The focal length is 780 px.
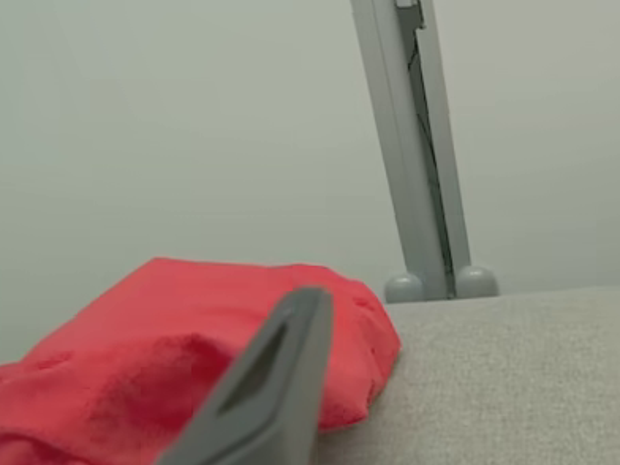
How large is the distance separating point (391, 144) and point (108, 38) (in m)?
0.26

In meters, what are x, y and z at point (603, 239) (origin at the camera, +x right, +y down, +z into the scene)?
(0.261, 0.005, 0.662)

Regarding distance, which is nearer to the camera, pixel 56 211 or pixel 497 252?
pixel 497 252

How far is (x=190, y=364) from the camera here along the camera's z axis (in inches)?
9.10

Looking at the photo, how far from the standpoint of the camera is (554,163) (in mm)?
649

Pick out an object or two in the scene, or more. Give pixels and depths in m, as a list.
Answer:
- garment (116, 419): 0.212 m

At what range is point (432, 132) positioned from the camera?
67.6 cm

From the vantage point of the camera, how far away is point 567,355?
34.3cm

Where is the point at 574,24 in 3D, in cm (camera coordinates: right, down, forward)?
(20.9, -16.8, 59.8)

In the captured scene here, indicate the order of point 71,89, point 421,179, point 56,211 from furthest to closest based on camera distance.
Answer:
point 56,211 → point 71,89 → point 421,179

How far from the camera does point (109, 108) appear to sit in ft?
2.46

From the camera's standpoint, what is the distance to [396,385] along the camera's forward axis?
1.160 ft

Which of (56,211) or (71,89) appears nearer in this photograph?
(71,89)

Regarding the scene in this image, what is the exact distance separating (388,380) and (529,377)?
0.216ft

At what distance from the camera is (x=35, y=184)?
2.641 feet

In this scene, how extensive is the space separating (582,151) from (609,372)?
1.176ft

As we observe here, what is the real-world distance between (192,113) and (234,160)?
0.05 m

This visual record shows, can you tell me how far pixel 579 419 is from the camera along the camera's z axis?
294 mm
